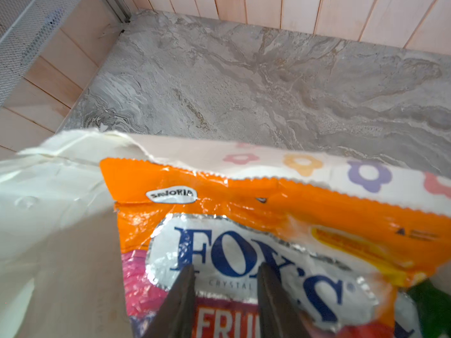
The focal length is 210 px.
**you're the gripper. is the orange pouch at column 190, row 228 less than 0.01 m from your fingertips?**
nope

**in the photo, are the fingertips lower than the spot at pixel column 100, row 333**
nope

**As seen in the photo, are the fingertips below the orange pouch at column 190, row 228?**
yep

